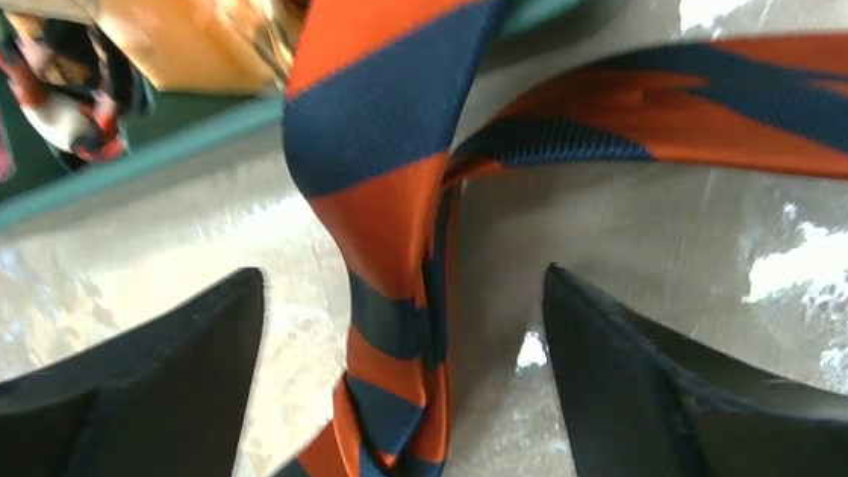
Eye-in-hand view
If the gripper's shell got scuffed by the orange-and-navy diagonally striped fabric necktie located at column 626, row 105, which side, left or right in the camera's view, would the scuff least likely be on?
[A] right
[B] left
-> B
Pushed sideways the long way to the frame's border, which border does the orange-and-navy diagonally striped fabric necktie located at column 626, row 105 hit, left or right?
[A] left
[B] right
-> A
